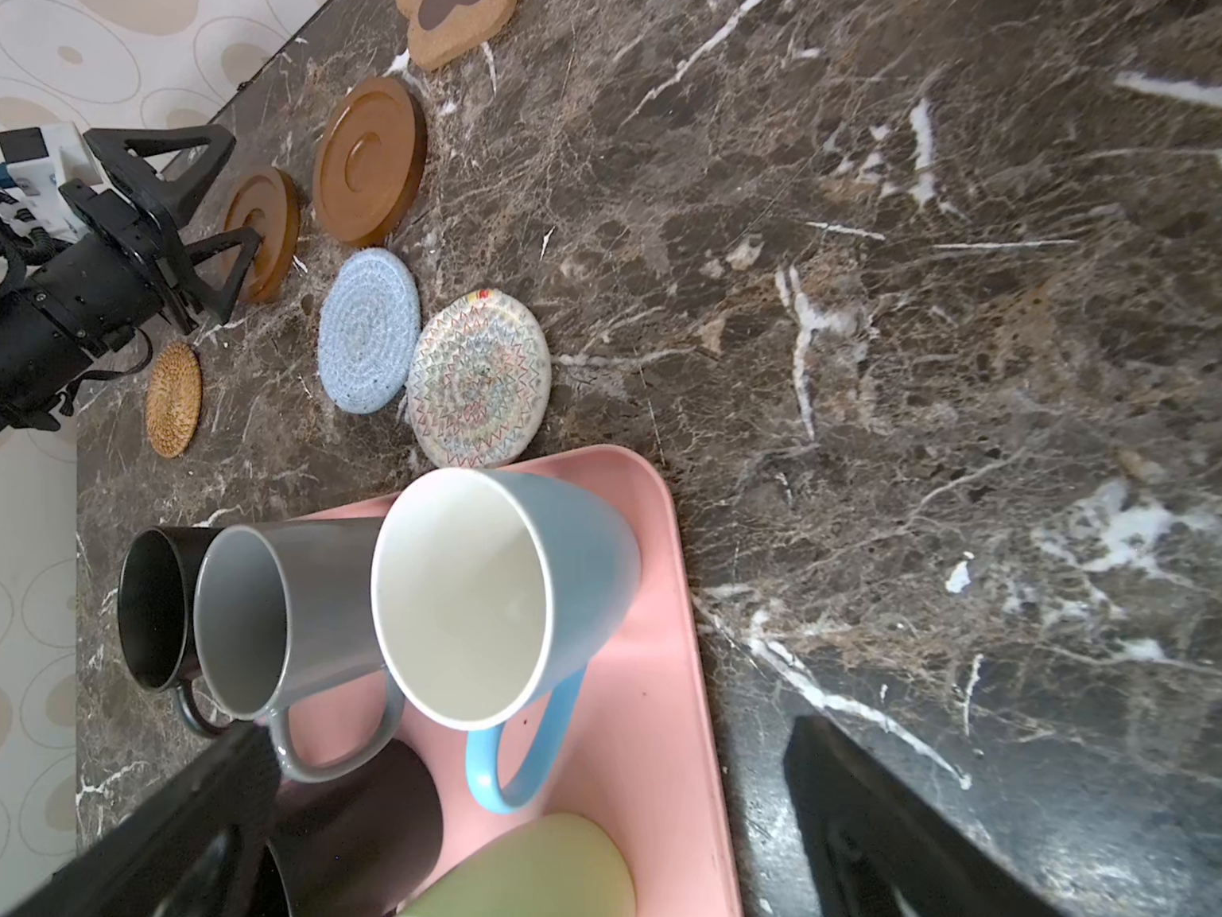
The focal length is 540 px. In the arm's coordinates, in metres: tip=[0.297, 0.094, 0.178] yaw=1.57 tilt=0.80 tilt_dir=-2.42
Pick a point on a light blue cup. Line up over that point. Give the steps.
Light blue cup: at (503, 555)
Spot straight below the gripper: (744, 603)
Error right in the image ≈ -0.096 m
Error up in the image ≈ 0.018 m
Image right, in the arm's axes = (cos(yaw), sin(yaw)) = (cos(1.57), sin(1.57)) = (0.001, 1.000)
Image up, in the arm's axes = (-sin(yaw), cos(yaw)) = (-1.000, 0.001)
Move = error right · image right + error up · image up = -0.096 · (0.001, 1.000) + 0.018 · (-1.000, 0.001) = (-0.018, -0.096) m
New position = tip + move = (0.297, 0.094) + (-0.018, -0.096) = (0.279, -0.002) m
Distance to move = √((-0.018)² + (-0.096)²) = 0.098 m
Lined up to begin with (within 0.02 m)? 0.098 ≥ 0.02, so no
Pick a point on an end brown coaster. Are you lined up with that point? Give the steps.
End brown coaster: at (455, 5)
Spot straight below the gripper: (744, 603)
Error right in the image ≈ -0.159 m
Error up in the image ≈ 0.340 m
Image right, in the arm's axes = (cos(yaw), sin(yaw)) = (cos(1.57), sin(1.57)) = (0.001, 1.000)
Image up, in the arm's axes = (-sin(yaw), cos(yaw)) = (-1.000, 0.001)
Move = error right · image right + error up · image up = -0.159 · (0.001, 1.000) + 0.340 · (-1.000, 0.001) = (-0.340, -0.159) m
New position = tip + move = (0.297, 0.094) + (-0.340, -0.159) = (-0.043, -0.065) m
Distance to move = √((-0.340)² + (-0.159)²) = 0.375 m
Lined up (within 0.02 m)? 0.375 ≥ 0.02, so no
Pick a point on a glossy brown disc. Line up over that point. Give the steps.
Glossy brown disc: at (370, 157)
Spot straight below the gripper: (744, 603)
Error right in the image ≈ -0.238 m
Error up in the image ≈ 0.270 m
Image right, in the arm's axes = (cos(yaw), sin(yaw)) = (cos(1.57), sin(1.57)) = (0.001, 1.000)
Image up, in the arm's axes = (-sin(yaw), cos(yaw)) = (-1.000, 0.001)
Move = error right · image right + error up · image up = -0.238 · (0.001, 1.000) + 0.270 · (-1.000, 0.001) = (-0.270, -0.238) m
New position = tip + move = (0.297, 0.094) + (-0.270, -0.238) = (0.027, -0.144) m
Distance to move = √((-0.270)² + (-0.238)²) = 0.360 m
Lined up to begin with (within 0.02 m)? 0.360 ≥ 0.02, so no
